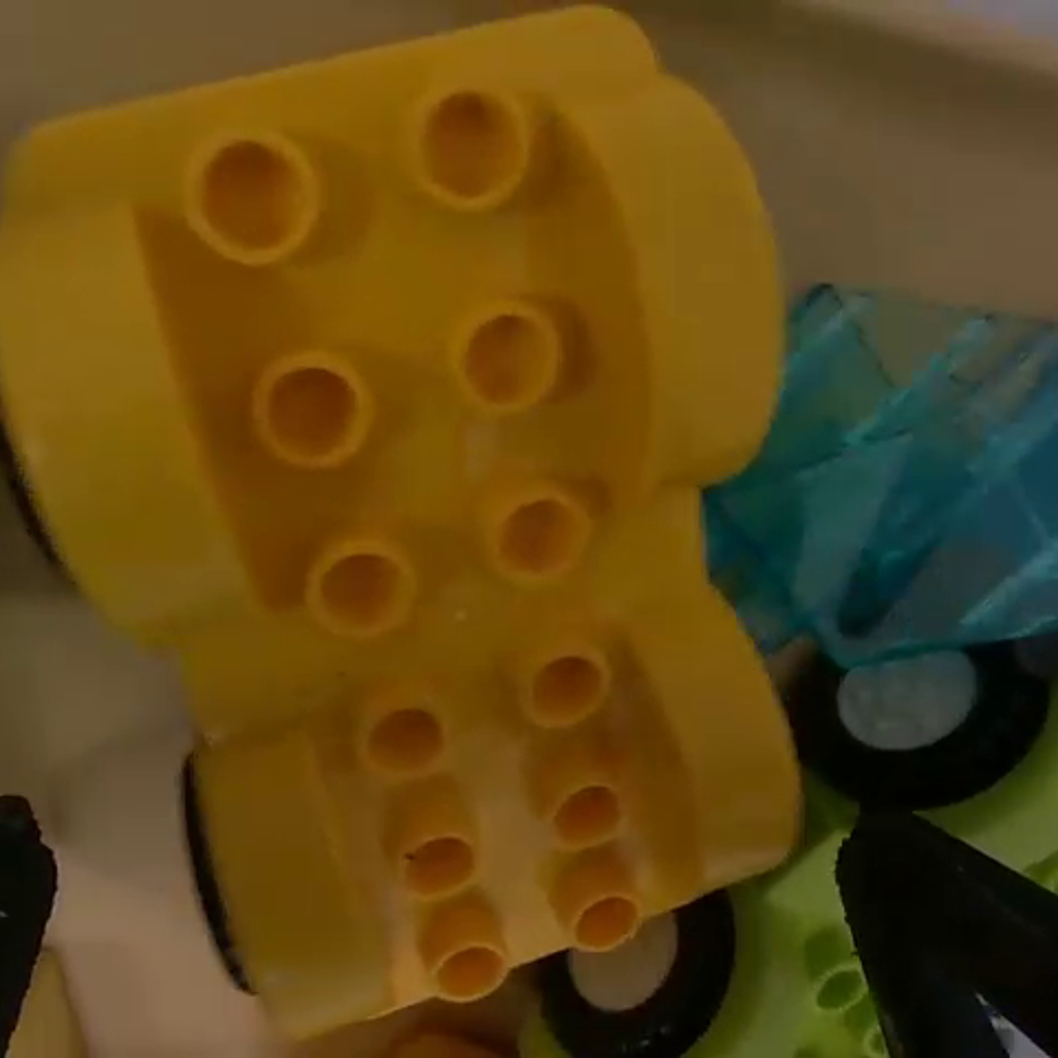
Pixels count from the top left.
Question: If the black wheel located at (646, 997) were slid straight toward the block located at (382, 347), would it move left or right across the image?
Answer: left

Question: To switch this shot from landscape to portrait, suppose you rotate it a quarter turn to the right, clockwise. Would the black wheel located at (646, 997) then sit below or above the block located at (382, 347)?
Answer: below

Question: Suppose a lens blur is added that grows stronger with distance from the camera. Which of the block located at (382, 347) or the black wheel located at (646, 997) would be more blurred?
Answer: the black wheel

